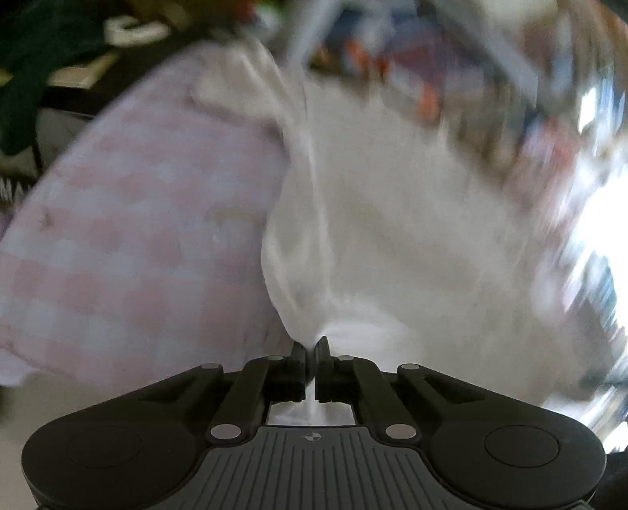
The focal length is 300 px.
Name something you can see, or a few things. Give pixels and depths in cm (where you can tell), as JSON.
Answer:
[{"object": "white garment", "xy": [373, 220]}, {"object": "pink checked bedspread", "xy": [126, 236], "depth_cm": 19.5}]

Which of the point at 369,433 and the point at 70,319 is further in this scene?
the point at 70,319

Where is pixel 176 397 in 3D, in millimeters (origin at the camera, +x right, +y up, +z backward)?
(-38, -38, -69)

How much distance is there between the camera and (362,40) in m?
0.458

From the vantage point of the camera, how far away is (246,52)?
380 millimetres

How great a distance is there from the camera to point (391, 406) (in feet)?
0.217

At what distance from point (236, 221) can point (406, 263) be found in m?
0.161

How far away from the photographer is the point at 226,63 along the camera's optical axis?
1.377ft

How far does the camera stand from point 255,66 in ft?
1.272

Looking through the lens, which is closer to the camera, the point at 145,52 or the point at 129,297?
the point at 129,297

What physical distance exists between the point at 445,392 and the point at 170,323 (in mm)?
170

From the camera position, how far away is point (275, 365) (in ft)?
0.333

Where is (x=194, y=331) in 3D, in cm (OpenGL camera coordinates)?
(-7.9, -5.0, -18.2)

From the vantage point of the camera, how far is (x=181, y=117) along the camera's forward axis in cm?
29.4

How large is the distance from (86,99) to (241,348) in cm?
36.0

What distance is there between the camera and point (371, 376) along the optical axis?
0.286ft

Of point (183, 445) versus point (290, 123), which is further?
point (290, 123)

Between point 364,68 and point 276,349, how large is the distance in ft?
1.864
